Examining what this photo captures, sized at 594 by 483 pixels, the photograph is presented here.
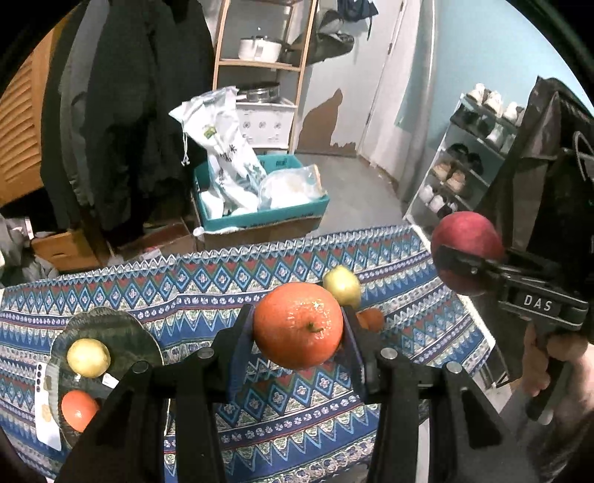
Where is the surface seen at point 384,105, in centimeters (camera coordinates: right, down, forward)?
(71.5, -117.1, 146.7)

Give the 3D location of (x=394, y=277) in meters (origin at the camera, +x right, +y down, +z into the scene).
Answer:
(0.219, 0.059, 0.468)

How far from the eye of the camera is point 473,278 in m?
0.124

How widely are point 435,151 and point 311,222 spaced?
119.0 cm

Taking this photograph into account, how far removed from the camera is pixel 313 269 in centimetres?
43.0

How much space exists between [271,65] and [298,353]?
797 mm

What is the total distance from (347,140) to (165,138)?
1643 mm

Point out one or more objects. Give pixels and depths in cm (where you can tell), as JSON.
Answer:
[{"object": "shoe rack", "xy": [464, 160], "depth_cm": 86.8}, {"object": "white bag", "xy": [226, 149]}, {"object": "dark plate", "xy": [115, 334], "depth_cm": 26.3}, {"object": "small orange fruit", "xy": [371, 319], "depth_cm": 34.4}, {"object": "yellow apple", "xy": [88, 357]}, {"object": "patterned tablecloth", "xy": [208, 293], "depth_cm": 33.9}]

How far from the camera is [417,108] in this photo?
1.261m

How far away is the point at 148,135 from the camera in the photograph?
446 mm

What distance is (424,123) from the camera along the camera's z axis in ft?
3.801

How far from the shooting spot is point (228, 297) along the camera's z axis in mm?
350

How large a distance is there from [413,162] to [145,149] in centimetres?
152.6

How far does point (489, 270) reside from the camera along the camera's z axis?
0.347 ft

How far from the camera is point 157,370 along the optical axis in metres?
0.066

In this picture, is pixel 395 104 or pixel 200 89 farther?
pixel 395 104

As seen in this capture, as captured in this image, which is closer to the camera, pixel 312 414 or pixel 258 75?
pixel 312 414

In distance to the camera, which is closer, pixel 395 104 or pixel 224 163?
pixel 224 163
